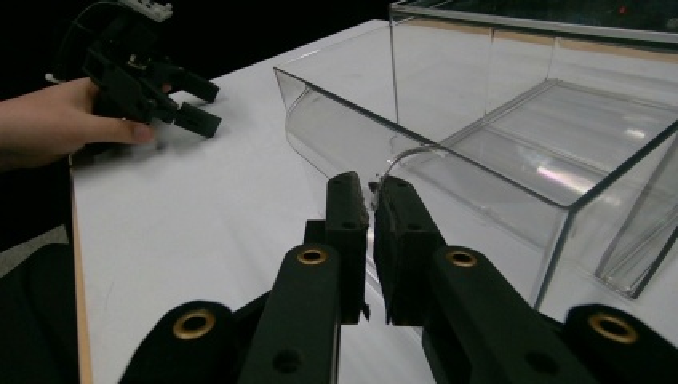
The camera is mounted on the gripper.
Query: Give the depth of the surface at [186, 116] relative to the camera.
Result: Approximately 0.336 metres
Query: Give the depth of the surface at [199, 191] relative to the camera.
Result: Approximately 0.290 metres
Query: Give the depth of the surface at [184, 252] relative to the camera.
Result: Approximately 0.236 metres
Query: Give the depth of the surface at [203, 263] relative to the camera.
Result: Approximately 0.225 metres
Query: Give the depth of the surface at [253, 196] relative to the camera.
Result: Approximately 0.272 metres
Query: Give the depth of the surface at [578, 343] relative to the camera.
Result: Approximately 0.056 metres
